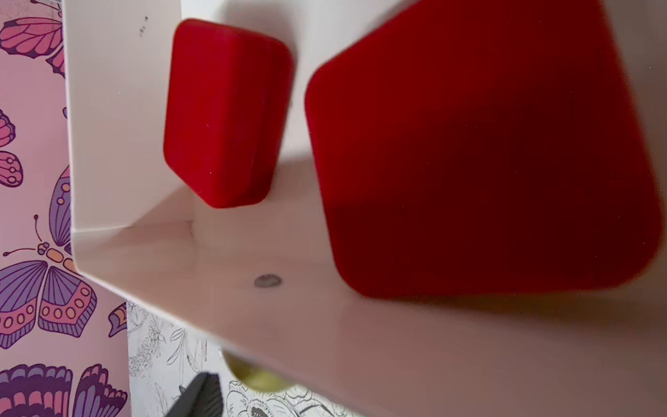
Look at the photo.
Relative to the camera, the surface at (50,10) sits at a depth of 20.4 in.
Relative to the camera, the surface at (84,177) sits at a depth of 5.6 in.
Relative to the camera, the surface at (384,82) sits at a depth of 2.9 in.
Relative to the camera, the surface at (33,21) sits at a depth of 19.7 in.
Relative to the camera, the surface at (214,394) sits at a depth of 3.3 in.
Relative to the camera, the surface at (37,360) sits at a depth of 18.3 in.
